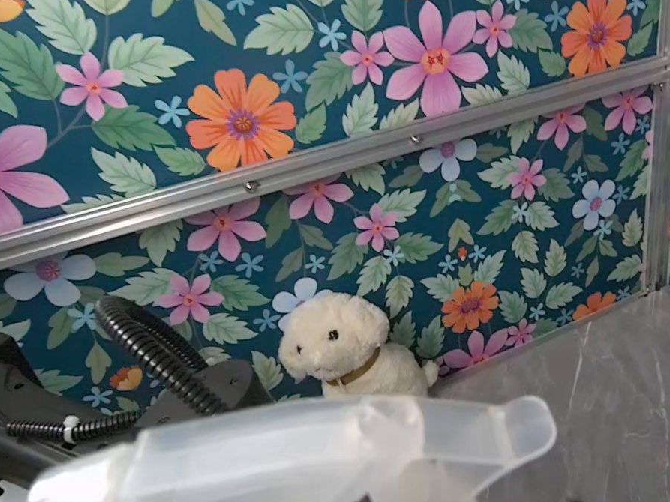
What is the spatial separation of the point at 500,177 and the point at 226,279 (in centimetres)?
41.2

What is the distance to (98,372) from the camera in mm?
755

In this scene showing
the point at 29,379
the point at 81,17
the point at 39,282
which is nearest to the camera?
the point at 29,379

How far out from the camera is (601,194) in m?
0.775

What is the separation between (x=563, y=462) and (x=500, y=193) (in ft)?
1.215

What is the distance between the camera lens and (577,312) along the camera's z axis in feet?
2.859

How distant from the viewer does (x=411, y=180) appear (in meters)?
0.710

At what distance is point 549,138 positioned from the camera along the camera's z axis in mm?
718

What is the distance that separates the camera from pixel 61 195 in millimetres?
645

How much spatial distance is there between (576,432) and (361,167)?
1.504 feet

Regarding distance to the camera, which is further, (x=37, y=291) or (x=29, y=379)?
(x=37, y=291)

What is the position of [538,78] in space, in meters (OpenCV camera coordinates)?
(0.291, -0.231, 0.671)

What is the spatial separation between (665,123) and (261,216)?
0.628m

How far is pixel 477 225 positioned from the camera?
758 mm

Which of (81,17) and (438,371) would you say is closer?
(81,17)

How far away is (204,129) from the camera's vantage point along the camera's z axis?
0.635 metres

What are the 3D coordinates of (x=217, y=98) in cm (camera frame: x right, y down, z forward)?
(-12.5, -16.4, 62.3)
